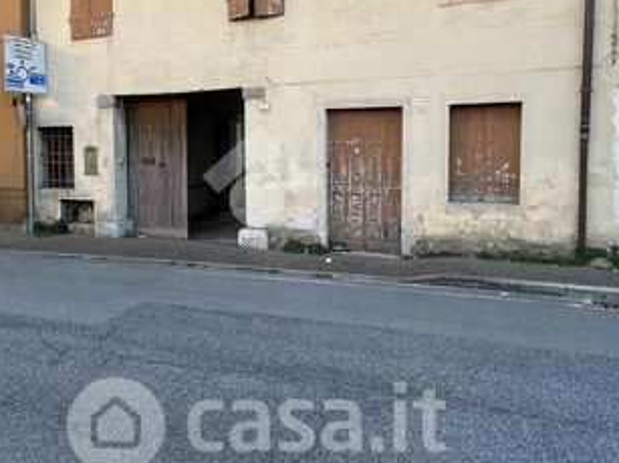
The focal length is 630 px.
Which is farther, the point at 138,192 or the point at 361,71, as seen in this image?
the point at 138,192

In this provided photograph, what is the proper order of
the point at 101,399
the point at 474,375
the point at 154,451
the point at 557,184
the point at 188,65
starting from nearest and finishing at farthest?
the point at 154,451
the point at 101,399
the point at 474,375
the point at 557,184
the point at 188,65

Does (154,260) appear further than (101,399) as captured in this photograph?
Yes

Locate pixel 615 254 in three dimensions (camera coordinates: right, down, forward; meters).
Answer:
(4.00, 0.27, 8.73)

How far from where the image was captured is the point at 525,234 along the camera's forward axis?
30.0 feet

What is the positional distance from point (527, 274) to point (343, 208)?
3102 mm

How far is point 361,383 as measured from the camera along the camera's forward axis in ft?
14.6

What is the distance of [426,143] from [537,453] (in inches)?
254

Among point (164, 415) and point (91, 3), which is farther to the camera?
point (91, 3)

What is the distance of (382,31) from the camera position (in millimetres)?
9541

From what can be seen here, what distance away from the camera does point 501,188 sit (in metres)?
9.31

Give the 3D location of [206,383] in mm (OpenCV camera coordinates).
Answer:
(-706, 1015, 4310)

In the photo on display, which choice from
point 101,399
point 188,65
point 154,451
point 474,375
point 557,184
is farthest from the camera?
point 188,65

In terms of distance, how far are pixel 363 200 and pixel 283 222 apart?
1.39 m

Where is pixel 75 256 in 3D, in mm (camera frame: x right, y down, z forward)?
(-3681, 384, 9666)

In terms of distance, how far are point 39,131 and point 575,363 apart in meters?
10.6

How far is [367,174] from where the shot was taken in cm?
1003

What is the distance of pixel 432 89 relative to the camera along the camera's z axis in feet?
30.7

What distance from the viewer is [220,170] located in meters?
14.3

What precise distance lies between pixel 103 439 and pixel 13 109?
1033 cm

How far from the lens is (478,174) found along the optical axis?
30.9ft

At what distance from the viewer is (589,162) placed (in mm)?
8767

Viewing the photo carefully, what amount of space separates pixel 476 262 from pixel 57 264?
19.4ft
